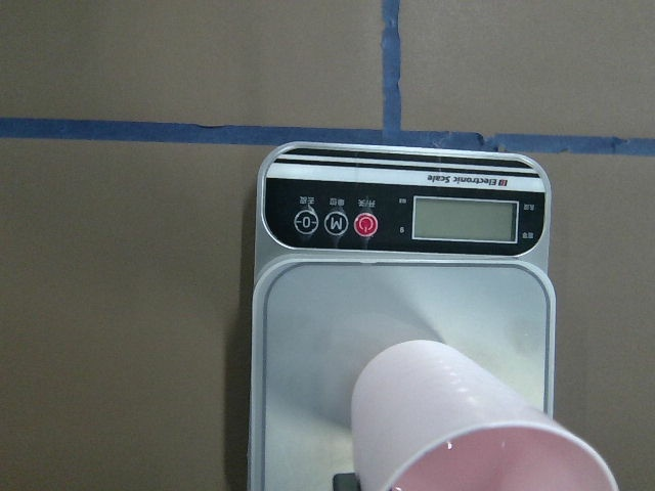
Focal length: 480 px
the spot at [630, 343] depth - 0.27 m.
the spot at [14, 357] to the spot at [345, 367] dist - 0.17 m.
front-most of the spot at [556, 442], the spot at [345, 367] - The spot at [556, 442].
